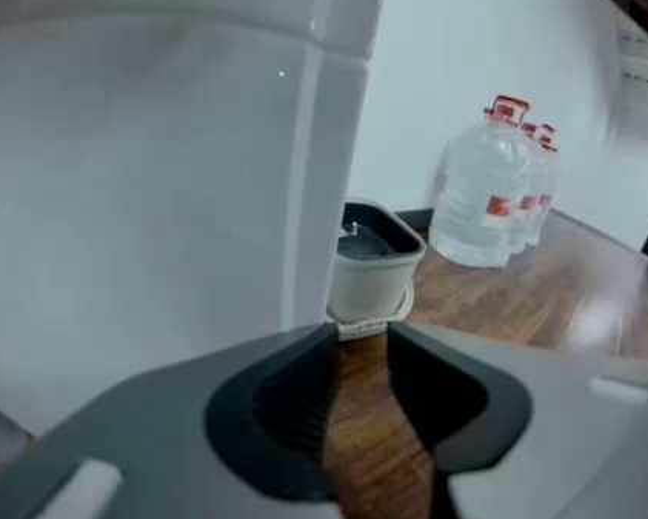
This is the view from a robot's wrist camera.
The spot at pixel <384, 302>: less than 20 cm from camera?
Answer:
no
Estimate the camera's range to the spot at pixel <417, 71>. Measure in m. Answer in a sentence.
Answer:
The camera sees the spot at pixel <417, 71> at a depth of 0.464 m.
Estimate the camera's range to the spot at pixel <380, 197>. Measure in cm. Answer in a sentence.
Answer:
Looking through the camera, the spot at pixel <380, 197> is about 66.2 cm away.
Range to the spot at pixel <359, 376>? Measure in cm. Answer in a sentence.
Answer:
The camera is separated from the spot at pixel <359, 376> by 36.8 cm.
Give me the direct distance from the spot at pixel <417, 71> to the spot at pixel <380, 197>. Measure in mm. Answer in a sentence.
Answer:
A straight line from the spot at pixel <417, 71> to the spot at pixel <380, 197> would be 386 mm long.
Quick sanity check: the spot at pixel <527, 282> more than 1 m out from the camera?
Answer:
no
